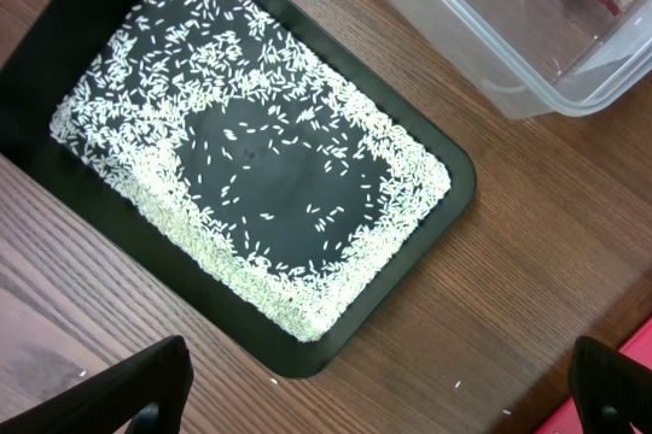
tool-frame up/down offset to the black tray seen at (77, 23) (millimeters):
up: 75
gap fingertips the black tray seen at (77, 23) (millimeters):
303
